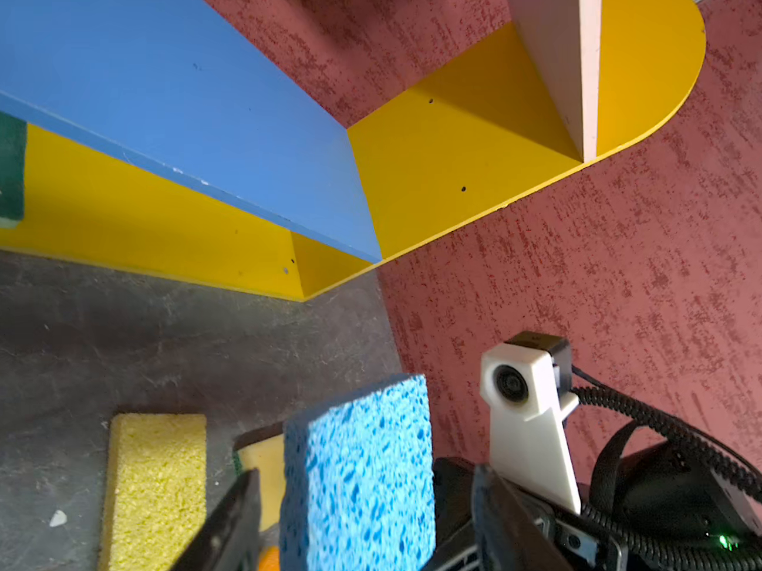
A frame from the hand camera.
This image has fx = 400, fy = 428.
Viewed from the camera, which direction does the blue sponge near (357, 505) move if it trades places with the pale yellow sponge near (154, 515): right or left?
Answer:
left
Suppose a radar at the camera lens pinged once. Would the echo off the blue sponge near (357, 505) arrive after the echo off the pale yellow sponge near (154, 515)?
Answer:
no
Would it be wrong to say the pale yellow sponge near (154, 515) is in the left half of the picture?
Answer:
no
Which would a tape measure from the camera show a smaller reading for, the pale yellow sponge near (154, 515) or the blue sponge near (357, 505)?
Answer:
the blue sponge
